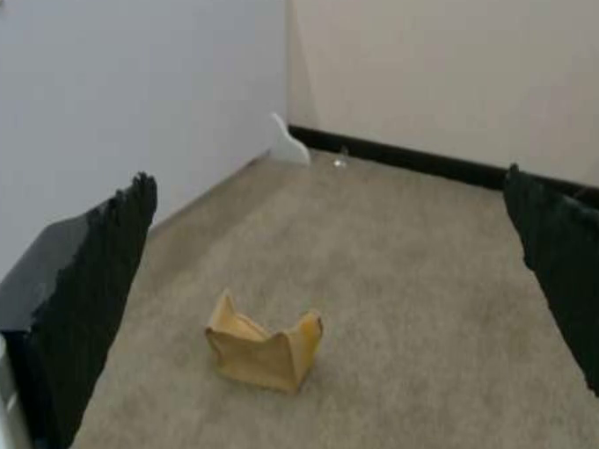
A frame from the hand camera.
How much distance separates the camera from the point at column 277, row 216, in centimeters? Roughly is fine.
about 105 cm
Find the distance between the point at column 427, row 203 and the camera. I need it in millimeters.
about 1099 mm
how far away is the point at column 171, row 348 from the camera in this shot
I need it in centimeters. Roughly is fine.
about 70 cm
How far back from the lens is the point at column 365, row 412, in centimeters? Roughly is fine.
about 61 cm
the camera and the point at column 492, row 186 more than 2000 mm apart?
nope
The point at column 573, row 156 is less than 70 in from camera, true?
yep
